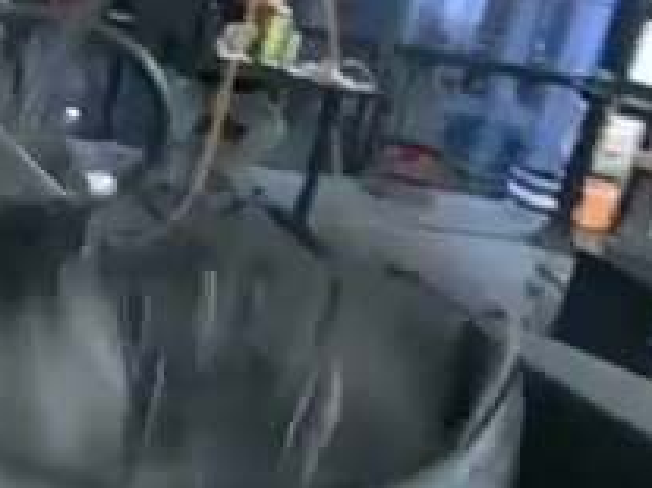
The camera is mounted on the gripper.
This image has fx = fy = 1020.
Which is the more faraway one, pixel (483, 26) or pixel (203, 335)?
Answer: pixel (483, 26)
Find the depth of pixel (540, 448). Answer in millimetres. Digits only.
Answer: 97
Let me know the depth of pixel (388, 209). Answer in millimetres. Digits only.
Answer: 5168
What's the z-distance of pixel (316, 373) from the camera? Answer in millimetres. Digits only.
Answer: 106
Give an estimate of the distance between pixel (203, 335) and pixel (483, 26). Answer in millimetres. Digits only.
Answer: 5372
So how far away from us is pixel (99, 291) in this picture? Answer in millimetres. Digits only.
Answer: 107
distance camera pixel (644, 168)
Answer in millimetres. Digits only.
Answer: 3884
